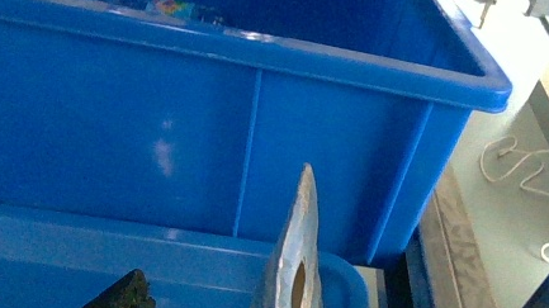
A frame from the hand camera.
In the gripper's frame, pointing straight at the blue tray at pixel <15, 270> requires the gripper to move down.
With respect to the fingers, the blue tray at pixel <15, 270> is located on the left.
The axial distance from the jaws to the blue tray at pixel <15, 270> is 17.6 centimetres.
